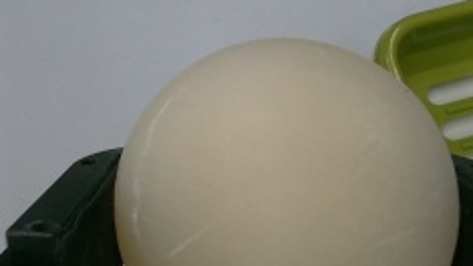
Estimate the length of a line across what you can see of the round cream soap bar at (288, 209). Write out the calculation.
True size ≈ 6.3 cm
Opposite edges: (115, 209), (457, 209)
Size in the image = 457 − 115 = 342 px
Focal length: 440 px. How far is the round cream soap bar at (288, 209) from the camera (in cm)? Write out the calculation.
Distance from the camera = focal length × true size / size in the image = 440 × 6.3 / 342 = 8.1 cm
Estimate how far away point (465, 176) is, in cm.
8.5
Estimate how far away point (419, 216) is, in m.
0.08
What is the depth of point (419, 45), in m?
0.19
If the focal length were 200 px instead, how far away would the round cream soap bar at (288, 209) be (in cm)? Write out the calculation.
Distance from the camera = focal length × true size / size in the image = 200 × 6.3 / 342 = 3.7 cm
